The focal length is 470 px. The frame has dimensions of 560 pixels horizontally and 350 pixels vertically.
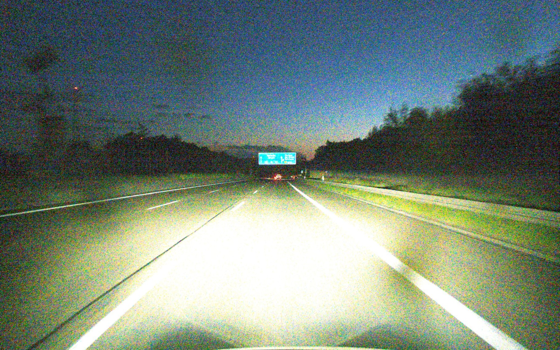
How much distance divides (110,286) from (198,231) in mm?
5964

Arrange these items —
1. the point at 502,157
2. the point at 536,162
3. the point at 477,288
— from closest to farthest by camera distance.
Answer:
the point at 477,288 < the point at 536,162 < the point at 502,157

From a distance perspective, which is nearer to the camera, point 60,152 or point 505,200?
point 505,200

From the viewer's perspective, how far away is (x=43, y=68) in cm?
2364

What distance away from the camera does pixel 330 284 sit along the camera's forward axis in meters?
6.65

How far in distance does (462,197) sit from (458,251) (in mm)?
6911

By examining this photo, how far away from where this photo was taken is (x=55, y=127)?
24.1 metres

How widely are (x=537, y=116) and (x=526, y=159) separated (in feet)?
4.73

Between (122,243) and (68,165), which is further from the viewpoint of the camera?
(68,165)

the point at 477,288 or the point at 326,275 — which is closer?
the point at 477,288

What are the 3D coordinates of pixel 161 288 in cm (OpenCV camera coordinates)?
(-163, 147, 626)

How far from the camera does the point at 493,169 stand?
1835cm

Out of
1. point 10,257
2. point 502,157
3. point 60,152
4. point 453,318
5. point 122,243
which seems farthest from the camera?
point 60,152

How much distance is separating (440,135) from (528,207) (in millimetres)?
13992

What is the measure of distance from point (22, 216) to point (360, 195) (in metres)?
19.9

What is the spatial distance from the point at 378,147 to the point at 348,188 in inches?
192

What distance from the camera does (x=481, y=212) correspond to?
13560mm

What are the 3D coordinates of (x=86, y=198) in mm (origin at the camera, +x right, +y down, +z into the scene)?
(-10403, 1324, 24781)

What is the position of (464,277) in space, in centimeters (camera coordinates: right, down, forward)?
(277, 154, 725)

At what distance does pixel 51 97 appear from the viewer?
936 inches

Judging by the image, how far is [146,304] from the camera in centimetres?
547

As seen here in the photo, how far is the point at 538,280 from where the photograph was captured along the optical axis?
279 inches

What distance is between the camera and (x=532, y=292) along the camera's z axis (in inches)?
249
